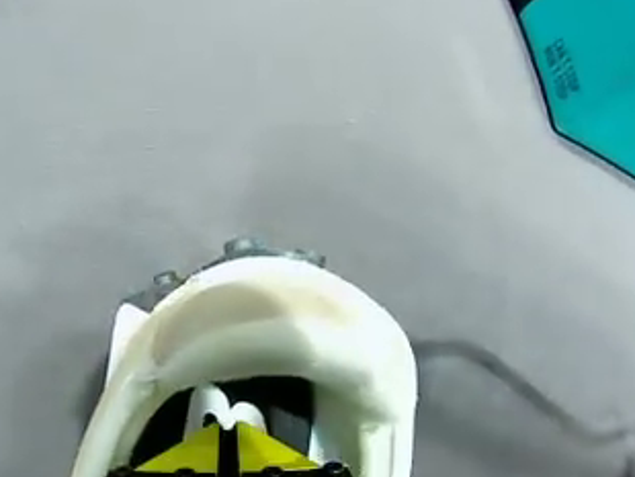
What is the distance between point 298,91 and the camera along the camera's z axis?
222 millimetres

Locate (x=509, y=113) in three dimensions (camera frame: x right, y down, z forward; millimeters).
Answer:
(139, -88, 280)

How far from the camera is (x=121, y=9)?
0.203 m

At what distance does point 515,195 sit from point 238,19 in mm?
197

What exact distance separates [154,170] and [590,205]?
308 mm

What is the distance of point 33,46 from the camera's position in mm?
179

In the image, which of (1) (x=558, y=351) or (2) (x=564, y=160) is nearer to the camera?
(1) (x=558, y=351)

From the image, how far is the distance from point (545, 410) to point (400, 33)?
25.3 cm

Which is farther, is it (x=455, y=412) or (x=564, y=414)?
(x=564, y=414)

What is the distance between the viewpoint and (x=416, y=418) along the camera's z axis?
195mm

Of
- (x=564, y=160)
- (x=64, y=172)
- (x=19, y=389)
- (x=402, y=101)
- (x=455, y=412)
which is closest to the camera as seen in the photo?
(x=19, y=389)

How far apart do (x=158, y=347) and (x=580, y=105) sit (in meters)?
0.321

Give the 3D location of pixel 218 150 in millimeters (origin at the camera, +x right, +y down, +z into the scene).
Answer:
(-45, -42, 197)

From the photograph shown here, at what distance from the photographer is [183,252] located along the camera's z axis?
17.8 centimetres

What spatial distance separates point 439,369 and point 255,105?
6.33 inches

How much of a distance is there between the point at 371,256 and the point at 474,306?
0.220ft

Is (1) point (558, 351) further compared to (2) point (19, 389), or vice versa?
(1) point (558, 351)

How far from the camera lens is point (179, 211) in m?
0.183

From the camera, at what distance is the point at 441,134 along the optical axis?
9.77 inches

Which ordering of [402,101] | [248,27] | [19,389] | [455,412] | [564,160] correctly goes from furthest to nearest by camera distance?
[564,160] > [402,101] > [248,27] > [455,412] > [19,389]

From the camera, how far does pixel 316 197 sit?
0.680 ft

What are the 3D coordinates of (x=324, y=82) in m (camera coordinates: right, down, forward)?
(0.006, -0.085, 0.229)

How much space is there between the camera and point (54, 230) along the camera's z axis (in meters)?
0.161
